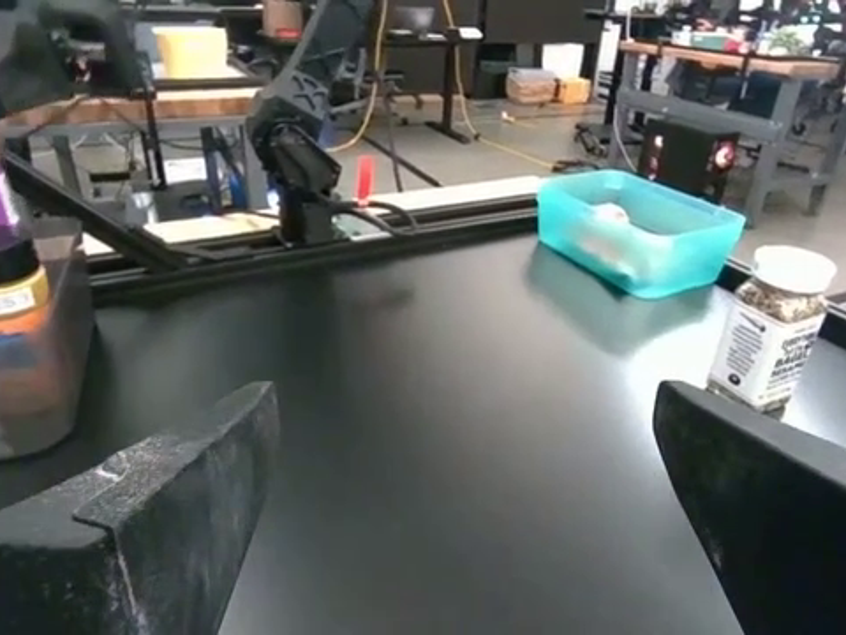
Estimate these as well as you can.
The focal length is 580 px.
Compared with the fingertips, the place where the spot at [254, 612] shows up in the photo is lower.
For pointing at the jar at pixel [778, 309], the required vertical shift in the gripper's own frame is down.
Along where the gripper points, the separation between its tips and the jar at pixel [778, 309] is 23.7cm.
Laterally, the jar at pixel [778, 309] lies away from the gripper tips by 20.8cm to the right.
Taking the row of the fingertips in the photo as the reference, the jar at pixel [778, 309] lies above it.
